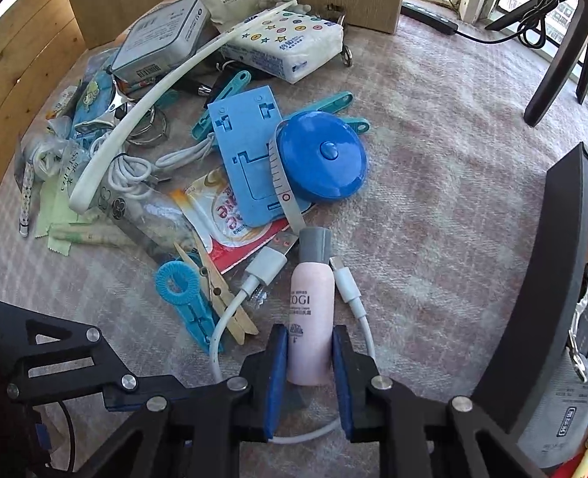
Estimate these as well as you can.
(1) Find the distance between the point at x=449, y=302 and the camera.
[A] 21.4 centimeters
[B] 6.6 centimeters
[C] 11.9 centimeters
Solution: C
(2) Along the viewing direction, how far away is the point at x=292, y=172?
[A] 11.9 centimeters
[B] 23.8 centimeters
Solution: A
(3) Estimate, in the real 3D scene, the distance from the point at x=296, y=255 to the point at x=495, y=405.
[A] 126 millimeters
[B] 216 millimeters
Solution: A
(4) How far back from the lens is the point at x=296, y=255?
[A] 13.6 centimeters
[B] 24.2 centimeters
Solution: A
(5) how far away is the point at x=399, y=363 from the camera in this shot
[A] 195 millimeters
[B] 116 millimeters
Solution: B
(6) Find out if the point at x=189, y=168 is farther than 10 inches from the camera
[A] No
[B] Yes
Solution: A
